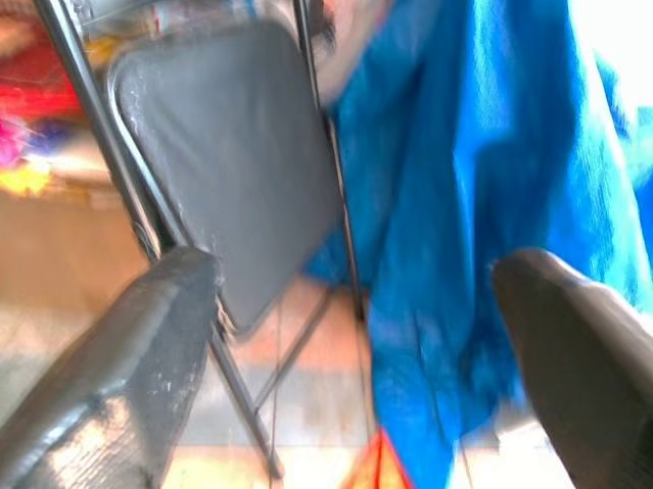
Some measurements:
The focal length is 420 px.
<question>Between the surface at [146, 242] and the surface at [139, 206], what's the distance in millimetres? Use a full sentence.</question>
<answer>A straight line from the surface at [146, 242] to the surface at [139, 206] would be 40 millimetres long.</answer>
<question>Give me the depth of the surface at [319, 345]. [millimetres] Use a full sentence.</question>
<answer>The camera is separated from the surface at [319, 345] by 967 millimetres.</answer>
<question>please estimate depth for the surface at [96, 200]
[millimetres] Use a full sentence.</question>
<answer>The camera is separated from the surface at [96, 200] by 530 millimetres.</answer>
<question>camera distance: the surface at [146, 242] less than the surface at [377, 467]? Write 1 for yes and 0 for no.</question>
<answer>1</answer>
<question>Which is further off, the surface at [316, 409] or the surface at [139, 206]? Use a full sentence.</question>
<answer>Ranking the surface at [316, 409] and the surface at [139, 206] by depth, the farther comes out as the surface at [316, 409].</answer>
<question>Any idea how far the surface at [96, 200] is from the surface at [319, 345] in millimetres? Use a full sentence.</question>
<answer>The real-world distance between the surface at [96, 200] and the surface at [319, 345] is approximately 595 millimetres.</answer>
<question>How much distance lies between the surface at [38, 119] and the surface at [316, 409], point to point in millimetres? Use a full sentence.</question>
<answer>A straight line from the surface at [38, 119] to the surface at [316, 409] would be 697 millimetres long.</answer>
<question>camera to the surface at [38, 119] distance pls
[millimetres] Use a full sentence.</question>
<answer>In camera coordinates, the surface at [38, 119] has a depth of 472 millimetres.</answer>
